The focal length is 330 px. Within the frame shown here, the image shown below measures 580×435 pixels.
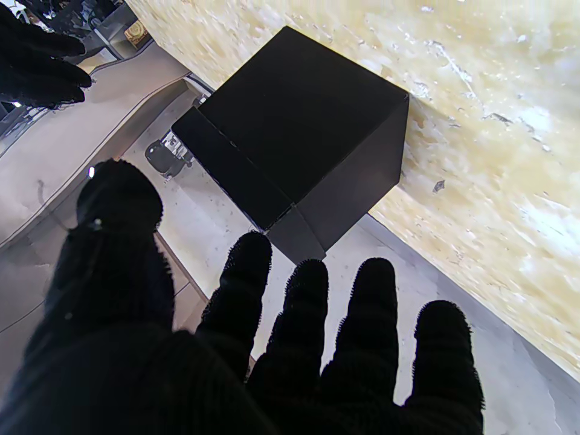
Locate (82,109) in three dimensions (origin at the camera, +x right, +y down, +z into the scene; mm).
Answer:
(-569, -296, 858)

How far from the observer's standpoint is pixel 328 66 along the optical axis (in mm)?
284

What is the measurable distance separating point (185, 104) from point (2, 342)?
27.12 inches

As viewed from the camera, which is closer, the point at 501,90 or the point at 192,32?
the point at 501,90

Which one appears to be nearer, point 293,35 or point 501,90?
point 501,90

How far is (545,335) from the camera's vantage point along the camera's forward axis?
40.7cm

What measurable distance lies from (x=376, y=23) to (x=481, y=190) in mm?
158

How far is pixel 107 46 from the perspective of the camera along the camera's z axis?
0.969m

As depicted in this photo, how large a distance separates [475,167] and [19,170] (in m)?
1.047

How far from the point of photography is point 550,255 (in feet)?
0.927

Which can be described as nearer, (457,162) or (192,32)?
(457,162)

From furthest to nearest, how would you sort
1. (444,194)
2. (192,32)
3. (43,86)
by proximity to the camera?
1. (192,32)
2. (444,194)
3. (43,86)

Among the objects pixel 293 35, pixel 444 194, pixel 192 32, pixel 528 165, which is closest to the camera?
pixel 528 165

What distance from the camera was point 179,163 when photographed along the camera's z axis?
0.799 m

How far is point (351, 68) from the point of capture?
0.278 metres

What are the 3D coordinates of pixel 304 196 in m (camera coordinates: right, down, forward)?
(0.010, -0.016, 0.248)

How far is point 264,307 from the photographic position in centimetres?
57.9

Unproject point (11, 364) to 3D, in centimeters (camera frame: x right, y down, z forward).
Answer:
(-55.0, 28.9, 59.4)

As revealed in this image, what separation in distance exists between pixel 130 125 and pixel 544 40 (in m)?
0.888

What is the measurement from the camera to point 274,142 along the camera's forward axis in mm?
271

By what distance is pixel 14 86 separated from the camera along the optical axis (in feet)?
0.774

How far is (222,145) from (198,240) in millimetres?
431

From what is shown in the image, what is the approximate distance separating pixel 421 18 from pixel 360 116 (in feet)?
0.250
